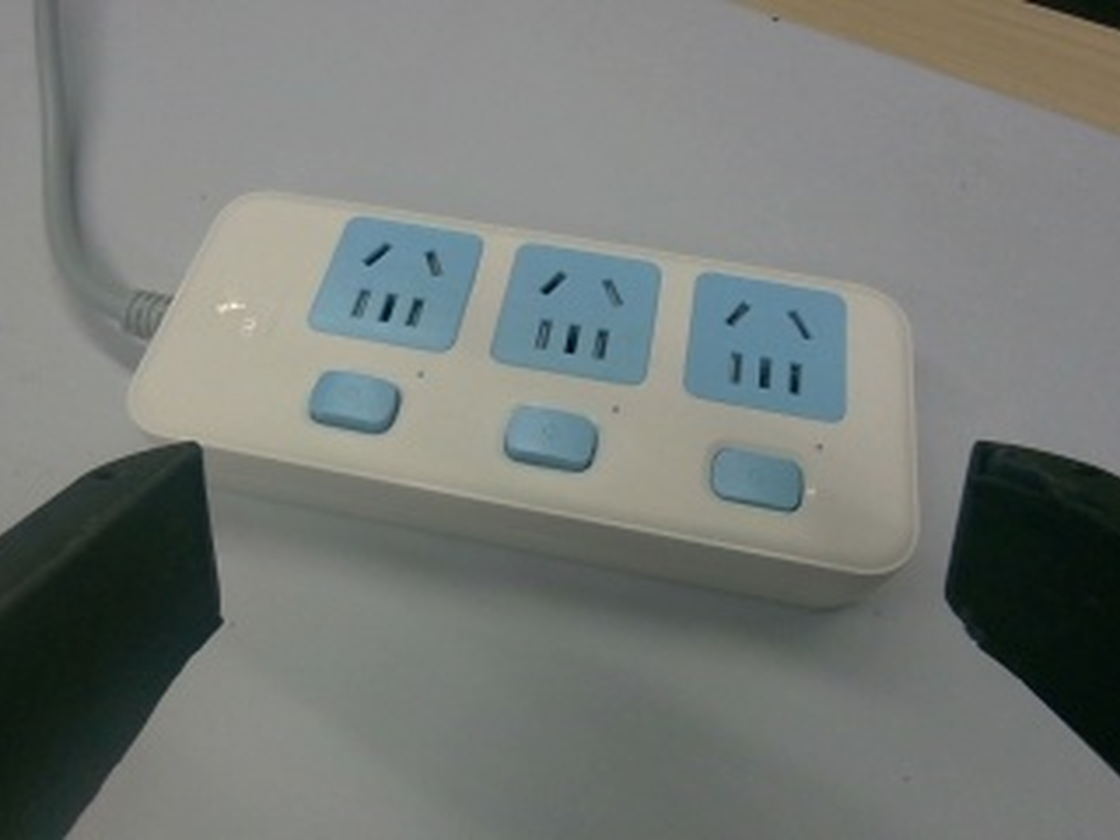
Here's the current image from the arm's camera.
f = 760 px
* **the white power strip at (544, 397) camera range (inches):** 6.3
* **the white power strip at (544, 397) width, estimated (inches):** 2.8
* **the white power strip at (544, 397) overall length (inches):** 6.5
